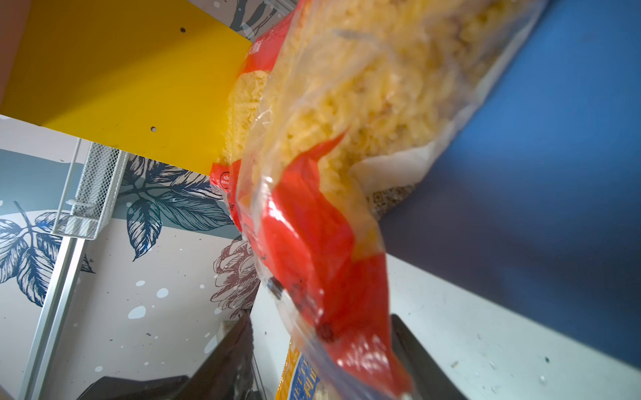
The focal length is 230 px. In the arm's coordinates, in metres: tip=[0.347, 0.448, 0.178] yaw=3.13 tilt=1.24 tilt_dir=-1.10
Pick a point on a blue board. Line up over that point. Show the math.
Blue board: pixel (519, 220)
Spot straight below the gripper: (485, 333)
Gap right in the image ≈ 0.074 m
Gap up in the image ≈ 0.024 m
Image right, in the arm's axes = (cos(yaw), sin(yaw)) = (cos(3.13), sin(3.13)) = (-1.000, 0.012)
Image up, in the arm's axes = (-sin(yaw), cos(yaw)) = (-0.012, -1.000)
Move = gap right × image right + gap up × image up = 0.074 × (-1.000, 0.012) + 0.024 × (-0.012, -1.000) = (-0.074, -0.023) m
Goal = tip + move = (0.347, 0.448) + (-0.074, -0.023) = (0.273, 0.425) m
Distance to move = √((-0.074)² + (-0.023)²) = 0.077 m
Lined up already (within 0.02 m)? 0.077 ≥ 0.02, so no
